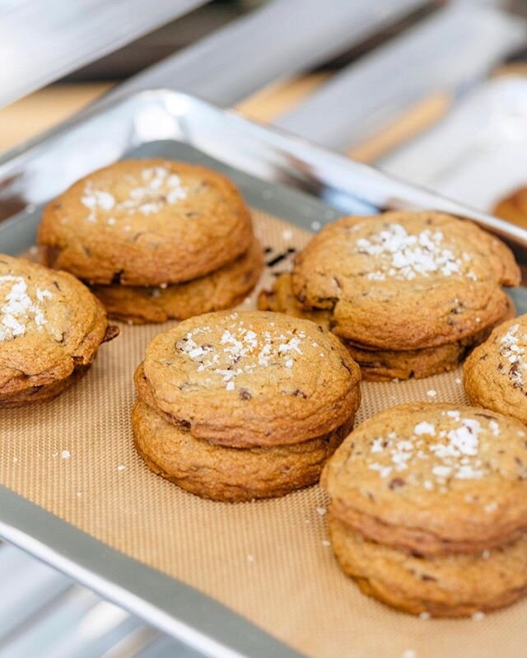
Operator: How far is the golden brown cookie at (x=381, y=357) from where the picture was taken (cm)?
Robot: It's 61.9 centimeters away.
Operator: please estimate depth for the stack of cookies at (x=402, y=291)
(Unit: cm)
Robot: About 61.2 centimeters.
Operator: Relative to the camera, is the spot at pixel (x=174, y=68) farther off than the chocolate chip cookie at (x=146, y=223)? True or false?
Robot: true
